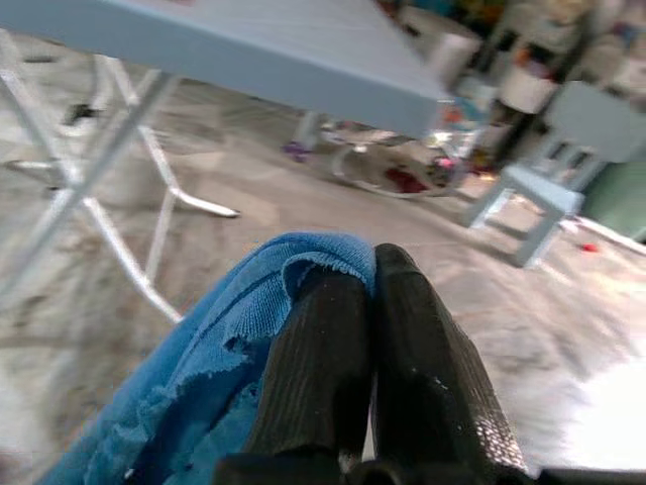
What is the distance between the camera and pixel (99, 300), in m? 0.913 m
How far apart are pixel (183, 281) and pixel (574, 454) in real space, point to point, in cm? 111.3 cm
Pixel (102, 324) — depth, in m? 0.880 m
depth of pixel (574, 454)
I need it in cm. 108.4 cm
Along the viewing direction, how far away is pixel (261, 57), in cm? 34.2 cm
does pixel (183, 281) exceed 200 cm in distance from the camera No
